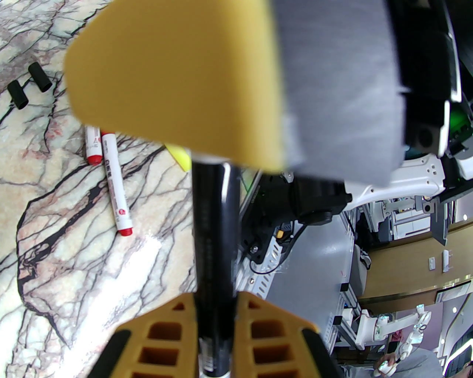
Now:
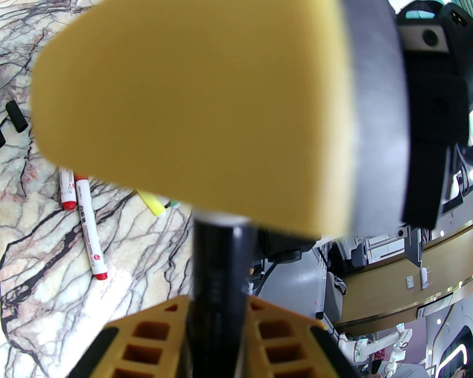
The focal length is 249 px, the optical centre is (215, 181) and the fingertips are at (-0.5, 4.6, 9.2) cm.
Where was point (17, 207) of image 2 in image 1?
[40, 164]
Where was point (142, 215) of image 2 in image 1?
[170, 171]
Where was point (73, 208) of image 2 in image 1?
[99, 163]
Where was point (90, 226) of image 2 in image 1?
[116, 180]
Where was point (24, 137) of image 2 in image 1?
[48, 96]
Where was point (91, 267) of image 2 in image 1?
[116, 223]
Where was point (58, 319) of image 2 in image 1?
[79, 278]
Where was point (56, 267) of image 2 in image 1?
[79, 224]
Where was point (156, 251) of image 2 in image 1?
[184, 207]
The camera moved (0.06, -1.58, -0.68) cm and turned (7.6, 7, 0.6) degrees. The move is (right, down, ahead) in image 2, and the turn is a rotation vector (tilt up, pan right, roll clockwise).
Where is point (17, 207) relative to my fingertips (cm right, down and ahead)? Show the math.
Same point in image 1: (40, 164)
Lens distortion: too large to triangulate
Depth ≈ 17.5 cm
Right of the camera ≈ -19.0 cm
Down from the camera ≈ 2.5 cm
Offset = (right, down, depth) - fingertips = (-19.0, 2.5, 17.5) - (-0.5, 4.6, 9.2) = (-18.5, -2.1, 8.3) cm
Between the fingers? no
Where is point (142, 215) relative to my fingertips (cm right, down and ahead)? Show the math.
Same point in image 1: (170, 171)
Lens distortion: small, but the shift is too small to rely on once the turn is undone
Depth ≈ 30.0 cm
Right of the camera ≈ -9.2 cm
Down from the camera ≈ 4.3 cm
Offset = (right, down, depth) - fingertips = (-9.2, 4.3, 30.0) - (-0.5, 4.6, 9.2) = (-8.7, -0.3, 20.8) cm
Between the fingers? no
